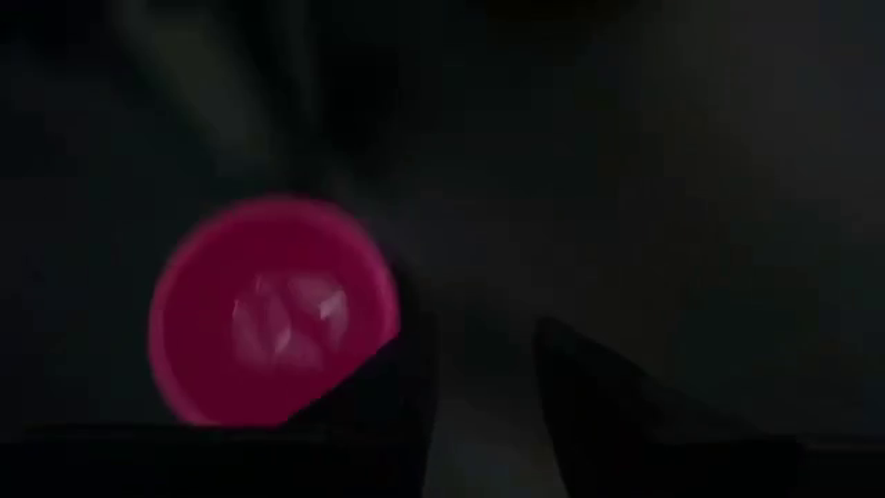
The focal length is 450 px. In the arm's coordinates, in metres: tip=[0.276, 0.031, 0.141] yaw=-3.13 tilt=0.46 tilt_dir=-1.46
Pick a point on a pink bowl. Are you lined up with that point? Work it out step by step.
Pink bowl: pixel (274, 310)
Going straight down, the gripper lands at: (479, 310)
Gap right in the picture ≈ -0.110 m
Gap up in the picture ≈ 0.000 m
Picture right, in the arm's axes = (cos(yaw), sin(yaw)) = (cos(-3.13), sin(-3.13)) = (-1.000, -0.012)
Picture up, in the arm's axes = (-sin(yaw), cos(yaw)) = (0.012, -1.000)
Move = gap right × picture right + gap up × picture up = -0.110 × (-1.000, -0.012) + 0.000 × (0.012, -1.000) = (0.110, 0.001) m
Target = tip + move = (0.276, 0.031) + (0.110, 0.001) = (0.386, 0.032) m
Distance to move = √(0.110² + 0.001²) = 0.110 m
Lined up (within 0.02 m)? 0.110 ≥ 0.02, so no
